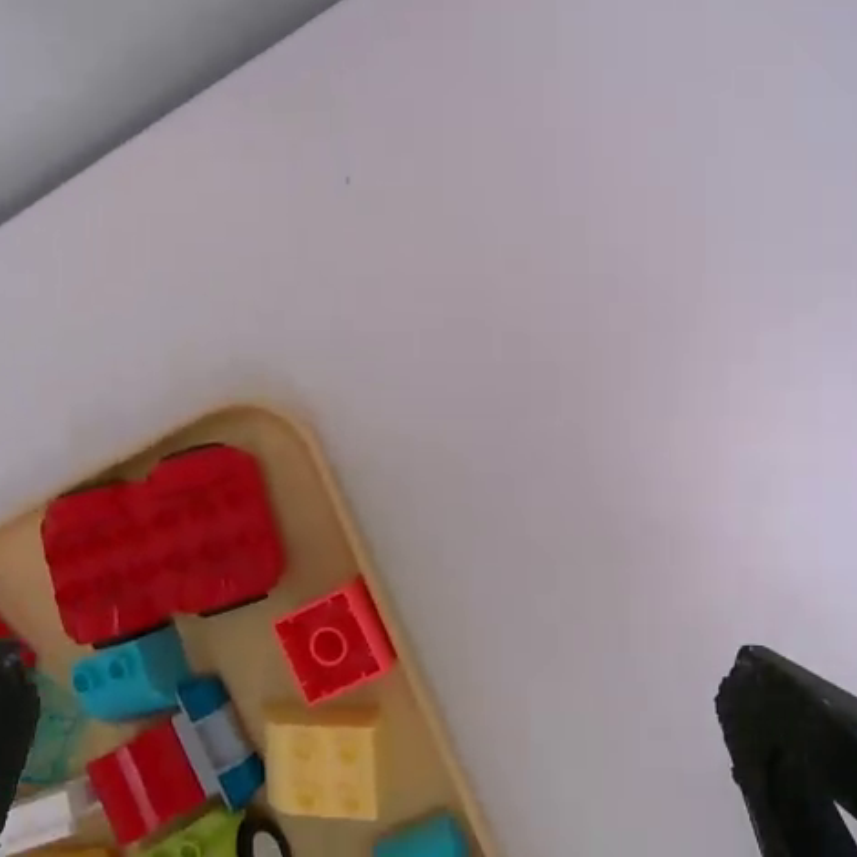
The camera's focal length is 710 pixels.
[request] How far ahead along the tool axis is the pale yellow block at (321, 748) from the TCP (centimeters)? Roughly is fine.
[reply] I'd say 10 centimeters.
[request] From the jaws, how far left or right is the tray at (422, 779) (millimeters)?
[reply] 18 millimeters to the right, more or less.
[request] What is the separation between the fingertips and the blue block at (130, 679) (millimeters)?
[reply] It measures 198 millimeters.
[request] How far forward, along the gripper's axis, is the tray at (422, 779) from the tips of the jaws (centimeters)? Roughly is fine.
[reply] Around 11 centimeters to go.
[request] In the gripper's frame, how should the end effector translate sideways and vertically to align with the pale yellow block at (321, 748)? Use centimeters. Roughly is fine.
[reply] The alignment correction needed for the pale yellow block at (321, 748) in the gripper's own frame is 2 centimeters to the left and 14 centimeters down.
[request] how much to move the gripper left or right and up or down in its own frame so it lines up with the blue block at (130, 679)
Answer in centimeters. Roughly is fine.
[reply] The in-plane displacement from the gripper axis to the blue block at (130, 679) amounts to 9 centimeters to the left and 13 centimeters down.
